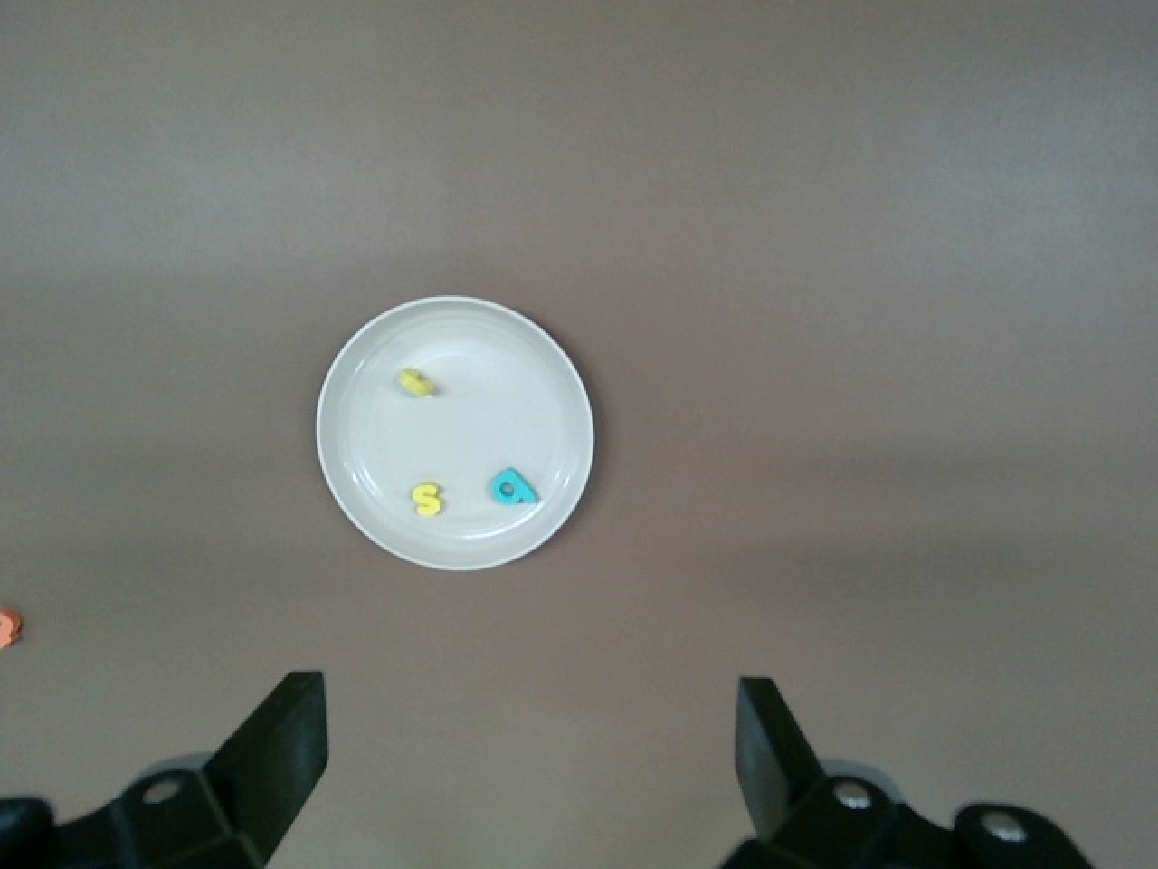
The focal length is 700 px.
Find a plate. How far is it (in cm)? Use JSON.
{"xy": [509, 406], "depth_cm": 51.3}
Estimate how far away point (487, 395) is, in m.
0.512
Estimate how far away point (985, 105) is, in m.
0.464
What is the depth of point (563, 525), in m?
0.533
